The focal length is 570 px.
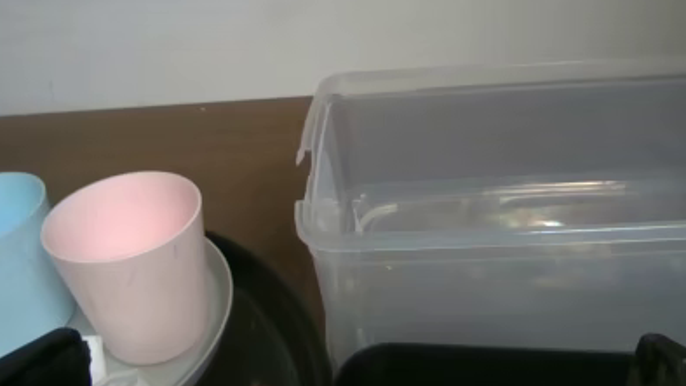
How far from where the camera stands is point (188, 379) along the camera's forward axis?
285mm

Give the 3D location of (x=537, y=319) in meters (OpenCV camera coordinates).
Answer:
(0.088, 0.057, 0.257)

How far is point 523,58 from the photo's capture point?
59.7cm

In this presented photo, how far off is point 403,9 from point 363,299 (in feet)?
1.307

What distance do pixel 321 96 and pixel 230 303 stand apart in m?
0.136

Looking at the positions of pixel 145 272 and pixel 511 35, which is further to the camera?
pixel 511 35

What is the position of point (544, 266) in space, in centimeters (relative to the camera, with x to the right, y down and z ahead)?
(8.4, 3.1, 23.7)

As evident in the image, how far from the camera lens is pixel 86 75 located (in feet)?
2.024

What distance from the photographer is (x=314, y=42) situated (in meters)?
0.592

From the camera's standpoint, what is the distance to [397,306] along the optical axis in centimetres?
25.6

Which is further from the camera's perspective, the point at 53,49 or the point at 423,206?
the point at 53,49

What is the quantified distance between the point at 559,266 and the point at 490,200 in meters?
0.186

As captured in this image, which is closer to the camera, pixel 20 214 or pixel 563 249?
pixel 563 249

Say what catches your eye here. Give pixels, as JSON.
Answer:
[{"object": "clear tub", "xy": [605, 206]}]

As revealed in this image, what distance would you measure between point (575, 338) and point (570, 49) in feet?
1.371

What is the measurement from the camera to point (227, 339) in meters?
0.328

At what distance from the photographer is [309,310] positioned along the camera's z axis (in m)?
0.351

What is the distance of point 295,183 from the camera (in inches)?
18.59
